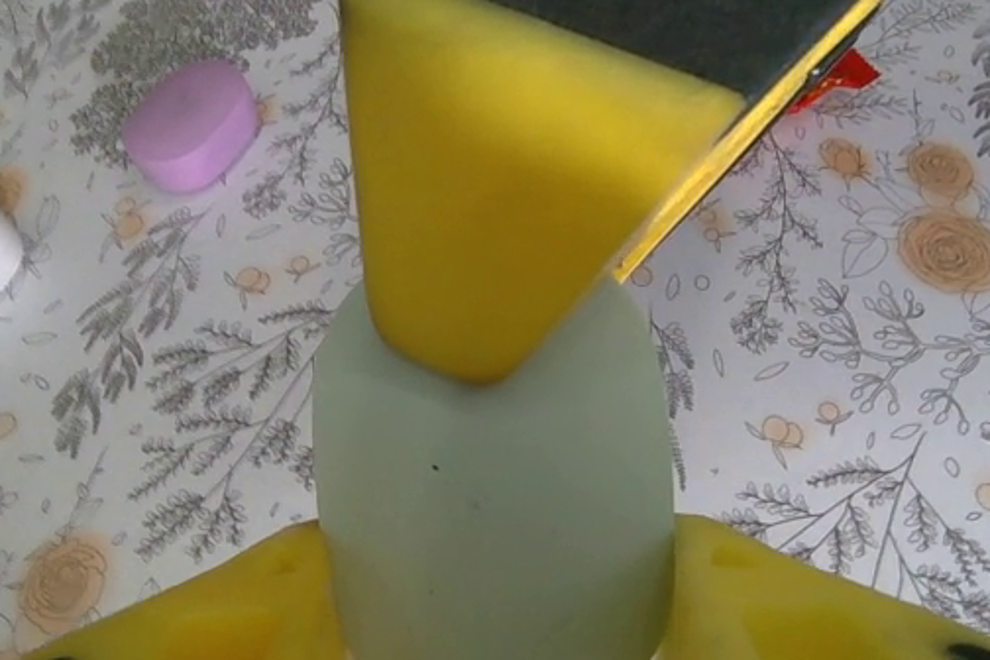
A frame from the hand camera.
Operator: Before I do anything, I need to know how wide the purple charging case is.
Robot: 5.8 centimeters
